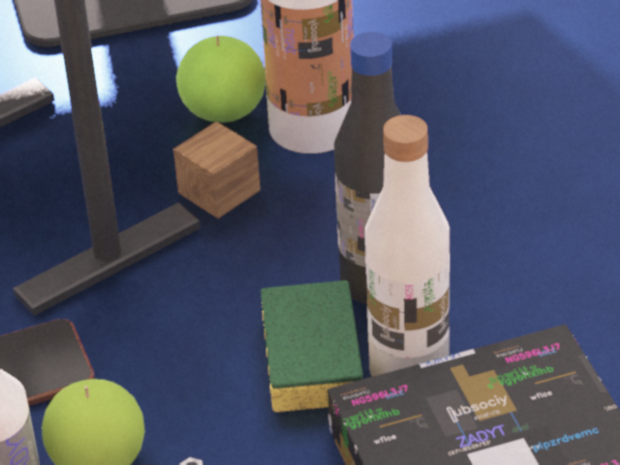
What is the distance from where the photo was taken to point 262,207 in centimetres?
167.2

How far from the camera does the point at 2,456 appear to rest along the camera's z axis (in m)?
1.392

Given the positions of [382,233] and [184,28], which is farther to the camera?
[184,28]

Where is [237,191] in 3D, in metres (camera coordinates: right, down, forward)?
(-0.060, -0.034, 1.666)

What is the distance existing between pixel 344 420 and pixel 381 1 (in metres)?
0.577

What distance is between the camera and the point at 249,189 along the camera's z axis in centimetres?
167.7

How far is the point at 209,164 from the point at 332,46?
14.0cm

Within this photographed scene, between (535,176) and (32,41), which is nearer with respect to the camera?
(535,176)

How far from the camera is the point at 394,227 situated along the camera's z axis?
140.6 centimetres

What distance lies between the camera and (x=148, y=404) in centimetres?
151.0

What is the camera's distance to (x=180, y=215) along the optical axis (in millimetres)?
1651

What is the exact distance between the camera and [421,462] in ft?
4.576

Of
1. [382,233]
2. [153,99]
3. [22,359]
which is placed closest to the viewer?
[382,233]

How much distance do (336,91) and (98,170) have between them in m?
0.240

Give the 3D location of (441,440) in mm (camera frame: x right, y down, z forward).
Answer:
(92, 145, 1409)

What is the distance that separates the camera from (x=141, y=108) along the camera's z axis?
1779 millimetres

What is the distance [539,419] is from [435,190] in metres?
0.314

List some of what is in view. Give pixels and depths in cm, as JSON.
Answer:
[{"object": "sponge", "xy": [309, 343], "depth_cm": 150.7}, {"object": "cube", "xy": [217, 170], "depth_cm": 163.5}]
